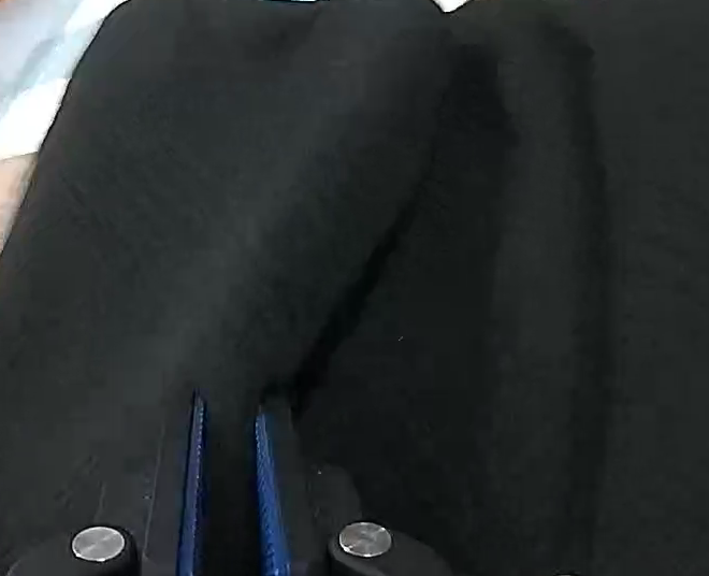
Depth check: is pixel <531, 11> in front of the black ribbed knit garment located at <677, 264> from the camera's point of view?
no

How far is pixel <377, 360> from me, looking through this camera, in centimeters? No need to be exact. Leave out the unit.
16

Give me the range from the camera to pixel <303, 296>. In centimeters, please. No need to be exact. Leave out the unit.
16

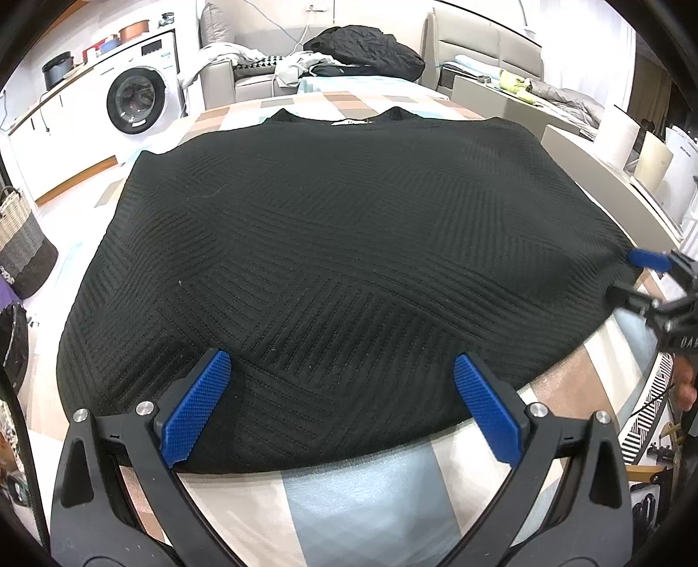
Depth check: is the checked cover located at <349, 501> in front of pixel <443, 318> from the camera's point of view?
yes

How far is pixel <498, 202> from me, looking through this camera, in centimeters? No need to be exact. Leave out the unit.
22

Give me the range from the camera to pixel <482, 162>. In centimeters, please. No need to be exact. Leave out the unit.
28

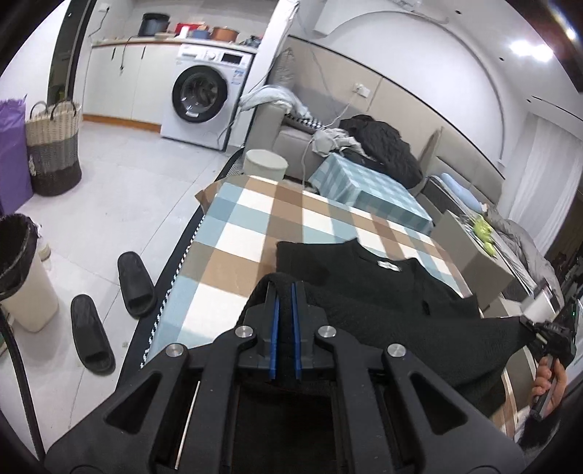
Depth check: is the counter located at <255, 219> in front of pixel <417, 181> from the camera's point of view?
yes

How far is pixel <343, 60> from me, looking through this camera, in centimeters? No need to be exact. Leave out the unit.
206

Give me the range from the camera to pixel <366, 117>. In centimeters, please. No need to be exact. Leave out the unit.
219

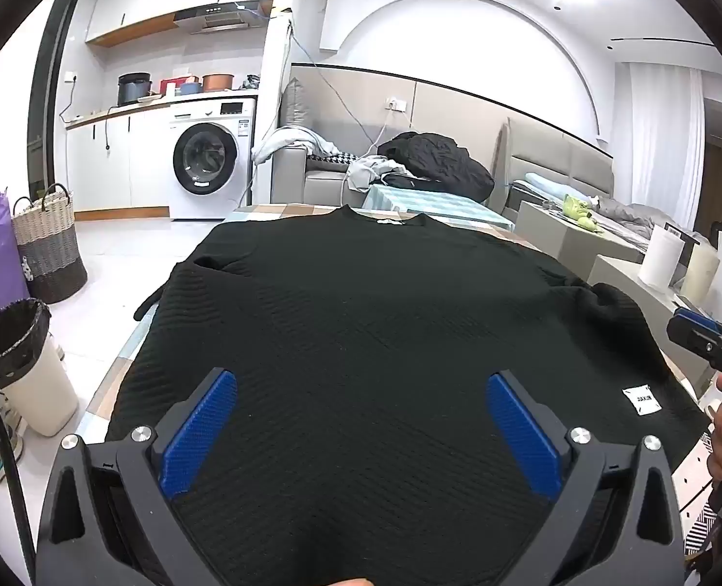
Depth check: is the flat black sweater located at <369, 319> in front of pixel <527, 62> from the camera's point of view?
yes

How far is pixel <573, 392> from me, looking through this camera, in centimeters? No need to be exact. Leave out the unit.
29

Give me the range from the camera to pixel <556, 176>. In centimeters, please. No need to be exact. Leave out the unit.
264

